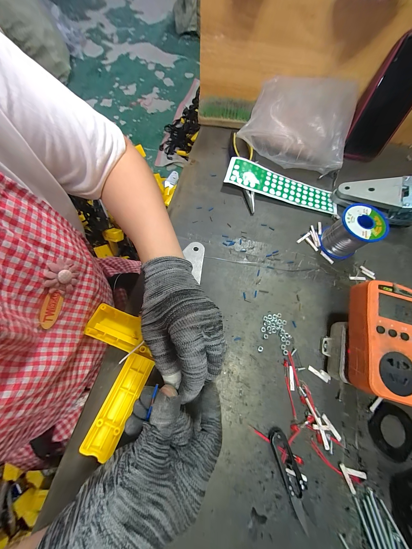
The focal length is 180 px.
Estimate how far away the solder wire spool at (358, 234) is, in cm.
30.1
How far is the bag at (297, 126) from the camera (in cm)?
36.4
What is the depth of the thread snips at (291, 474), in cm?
21.3
